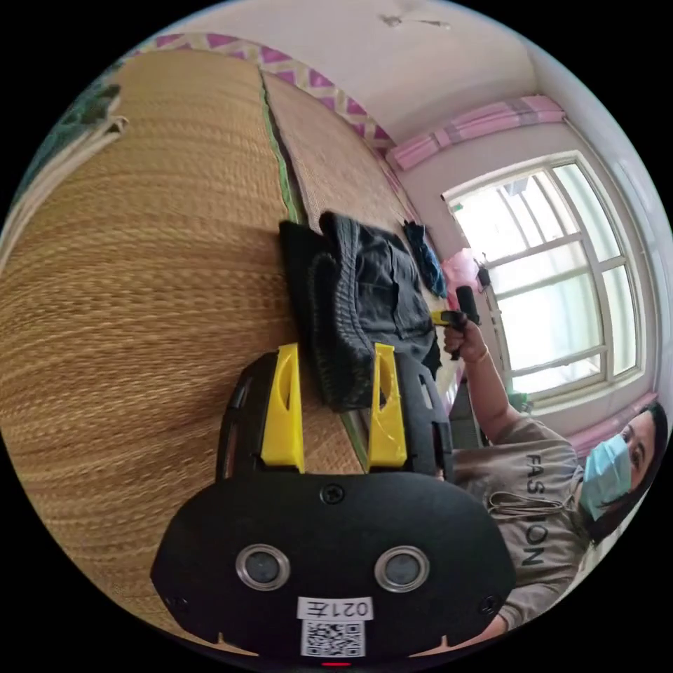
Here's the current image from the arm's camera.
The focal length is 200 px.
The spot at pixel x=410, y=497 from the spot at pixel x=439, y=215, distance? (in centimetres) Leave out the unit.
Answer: 198.6
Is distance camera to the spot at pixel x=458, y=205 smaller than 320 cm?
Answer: yes
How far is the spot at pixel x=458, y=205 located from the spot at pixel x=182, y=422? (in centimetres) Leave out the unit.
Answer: 211.9
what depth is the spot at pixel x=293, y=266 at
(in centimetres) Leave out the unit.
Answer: 19.4
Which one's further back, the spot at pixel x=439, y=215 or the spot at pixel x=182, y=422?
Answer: spot at pixel x=439, y=215
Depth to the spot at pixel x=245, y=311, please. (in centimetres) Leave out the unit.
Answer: 15.7
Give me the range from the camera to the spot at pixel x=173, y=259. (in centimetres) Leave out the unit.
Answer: 11.3
